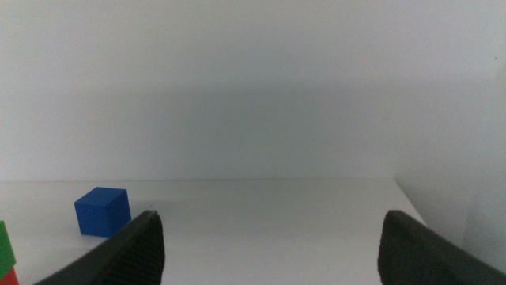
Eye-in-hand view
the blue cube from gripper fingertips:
16.5 inches
